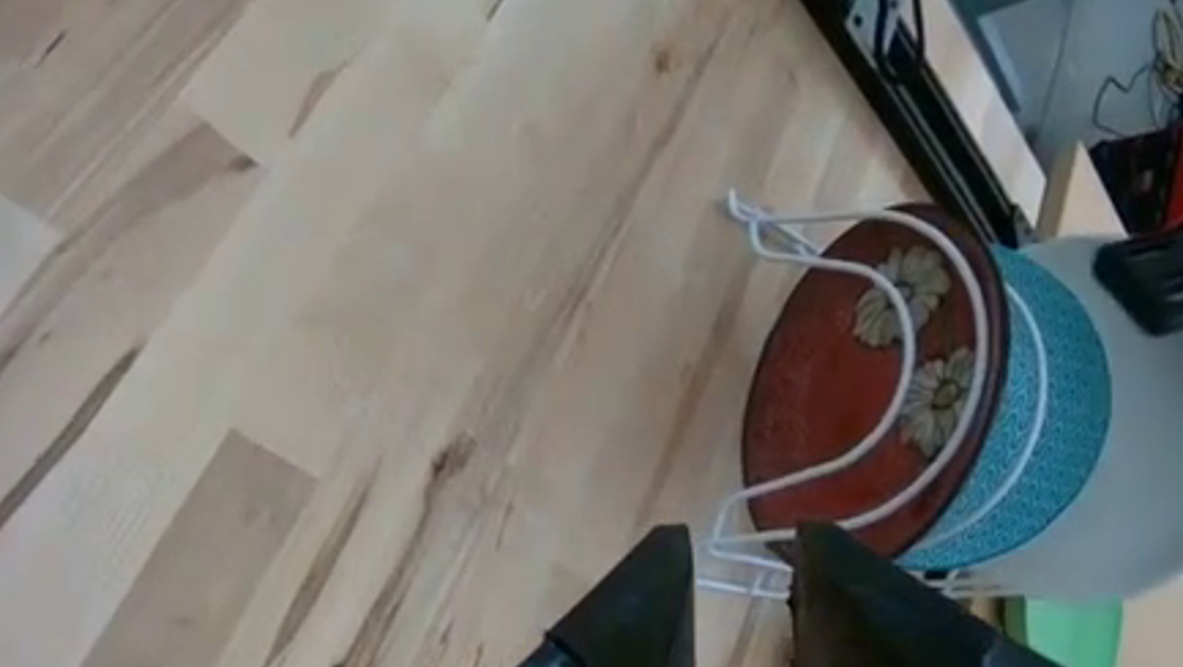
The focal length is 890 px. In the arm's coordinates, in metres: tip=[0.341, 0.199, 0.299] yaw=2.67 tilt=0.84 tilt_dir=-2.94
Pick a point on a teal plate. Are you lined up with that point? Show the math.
Teal plate: at (1050, 386)
Spot straight below the gripper: (144, 546)
Error right in the image ≈ 0.412 m
Error up in the image ≈ 0.090 m
Image right, in the arm's axes = (cos(yaw), sin(yaw)) = (cos(2.67), sin(2.67)) = (-0.891, 0.454)
Image up, in the arm's axes = (-sin(yaw), cos(yaw)) = (-0.454, -0.891)
Move = error right × image right + error up × image up = 0.412 × (-0.891, 0.454) + 0.090 × (-0.454, -0.891) = (-0.408, 0.107) m
New position = tip + move = (0.341, 0.199) + (-0.408, 0.107) = (-0.067, 0.306) m
Length of the move = √((-0.408)² + 0.107²) = 0.422 m
Lined up (within 0.02 m)? 0.422 ≥ 0.02, so no
